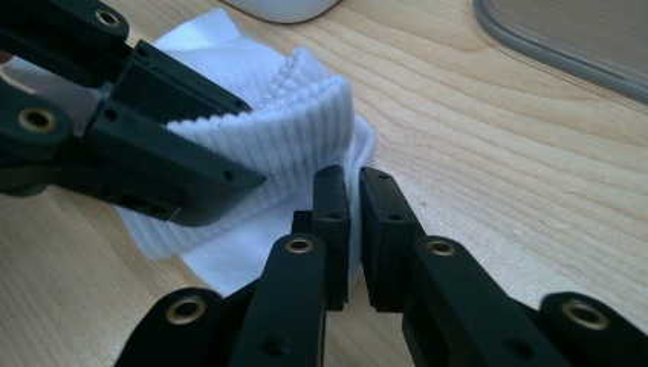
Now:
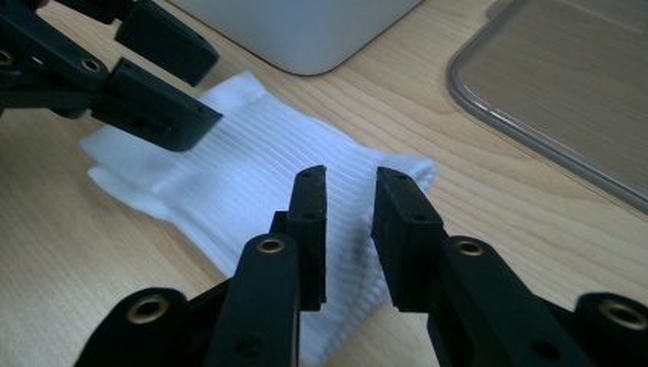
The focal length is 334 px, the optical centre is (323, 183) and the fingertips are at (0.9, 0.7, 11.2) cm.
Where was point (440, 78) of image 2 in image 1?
[467, 6]
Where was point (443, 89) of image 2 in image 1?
[471, 19]
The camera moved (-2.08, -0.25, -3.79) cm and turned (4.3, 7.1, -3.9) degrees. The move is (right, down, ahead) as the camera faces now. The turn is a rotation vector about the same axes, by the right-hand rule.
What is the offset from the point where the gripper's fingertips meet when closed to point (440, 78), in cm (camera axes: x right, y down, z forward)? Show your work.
Match in image 1: (467, 6)
Lens distortion: small
Corrected for the turn = (467, 6) rotated by (-4.3, -7.1, 3.9) degrees = (426, 52)
Parallax in y = 52 - 78 = -26 px
Pixels from centre = 52 - 183 = -131 px
Depth = (focal length · move down - pixels from centre · move ahead) / parallax = (334 · (-0.25) - (-131) · (-3.79)) / (-26) = (-83.5 - 496.49) / (-26) = -579.99 / (-26) = 22.3 cm
Right of the camera = (x - centre x) · depth / focal length = (440 - 323) · 22.3 / 334 = 7.8 cm
Down from the camera = (y - centre y) · depth / focal length = (78 - 183) · 22.3 / 334 = -7.0 cm
Offset = (right, down, depth) - fingertips = (7.8, -7.0, 22.3) - (0.9, 0.7, 11.2) = (6.9, -7.7, 11.1) cm
Is that point where the fingertips would close? no
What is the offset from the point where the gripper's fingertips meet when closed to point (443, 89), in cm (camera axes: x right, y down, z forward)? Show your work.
Match in image 1: (471, 19)
Lens distortion: small
Corrected for the turn = (471, 19) rotated by (-4.3, -7.1, 3.9) degrees = (429, 64)
Parallax in y = 64 - 89 = -25 px
Pixels from centre = 64 - 183 = -119 px
Depth = (focal length · move down - pixels from centre · move ahead) / parallax = (334 · (-0.25) - (-119) · (-3.79)) / (-25) = (-83.5 - 451.01) / (-25) = -534.51 / (-25) = 21.4 cm
Right of the camera = (x - centre x) · depth / focal length = (443 - 323) · 21.4 / 334 = 7.7 cm
Down from the camera = (y - centre y) · depth / focal length = (89 - 183) · 21.4 / 334 = -6.0 cm
Offset = (right, down, depth) - fingertips = (7.7, -6.0, 21.4) - (0.9, 0.7, 11.2) = (6.8, -6.7, 10.2) cm
Is that point where the fingertips would close? no
